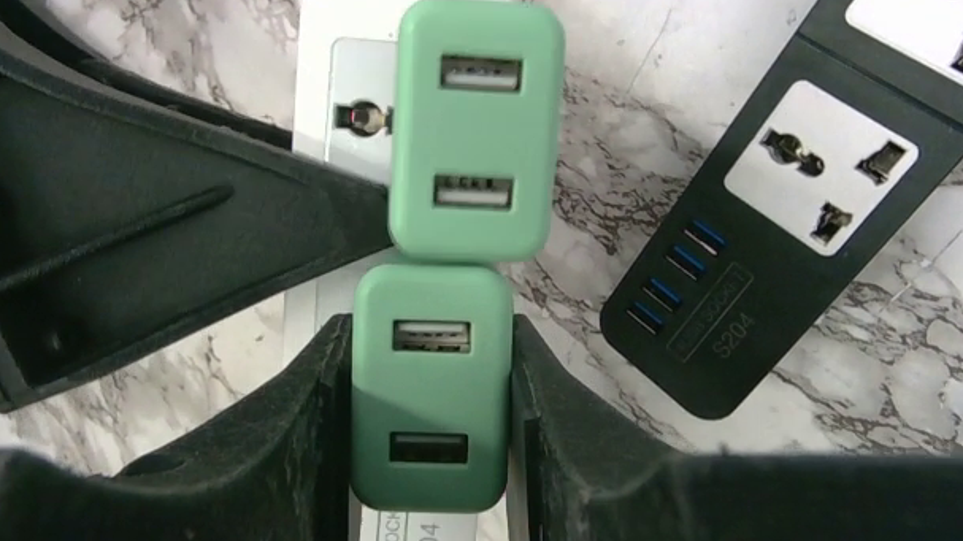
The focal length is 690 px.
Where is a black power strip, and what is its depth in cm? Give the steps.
Position in the image: (878, 111)
Endpoints: (793, 35), (947, 175)
Size in the image = √((947 - 793)² + (175 - 35)²) = 208 px
True size ≈ 4.9 cm
Distance from the camera = focal length · true size / size in the image = 690 · 4.9 / 208 = 16.3 cm
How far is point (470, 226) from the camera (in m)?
0.110
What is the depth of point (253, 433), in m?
0.078
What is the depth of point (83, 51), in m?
0.163
